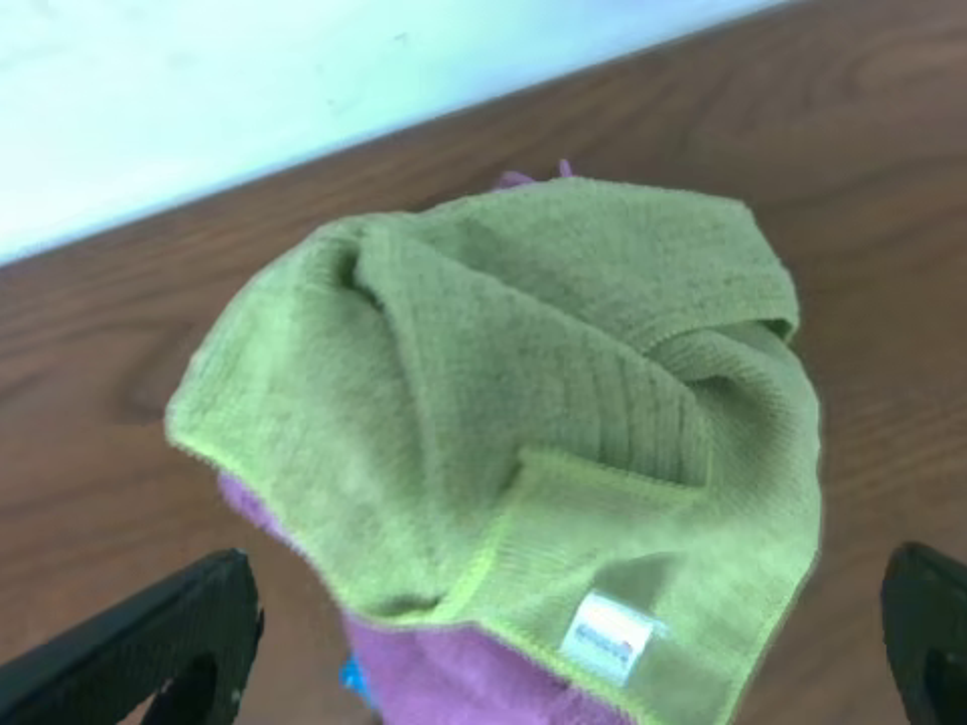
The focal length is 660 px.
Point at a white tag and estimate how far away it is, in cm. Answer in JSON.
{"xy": [611, 631], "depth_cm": 17.5}
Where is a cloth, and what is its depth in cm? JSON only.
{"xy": [498, 393], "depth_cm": 15.5}
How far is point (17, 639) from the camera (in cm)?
26.5
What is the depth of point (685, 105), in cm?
31.2
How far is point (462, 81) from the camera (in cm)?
33.1
